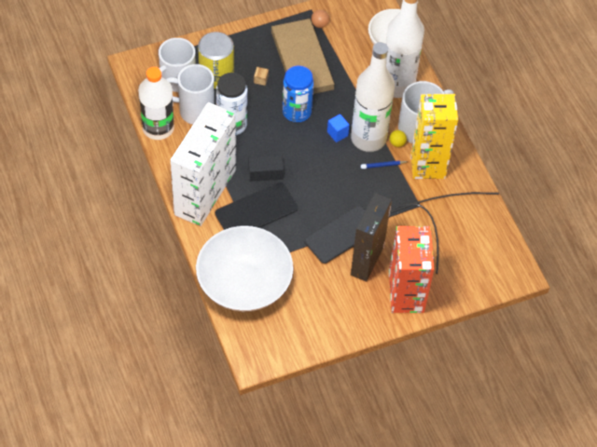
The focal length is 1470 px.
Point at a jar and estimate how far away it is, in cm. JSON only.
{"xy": [298, 93], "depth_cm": 303.7}
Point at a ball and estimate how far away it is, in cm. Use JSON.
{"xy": [397, 138], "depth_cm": 307.9}
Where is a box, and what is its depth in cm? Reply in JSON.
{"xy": [203, 164], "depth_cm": 282.6}
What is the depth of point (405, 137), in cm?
308.7
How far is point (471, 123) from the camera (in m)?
4.054
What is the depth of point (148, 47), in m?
3.225
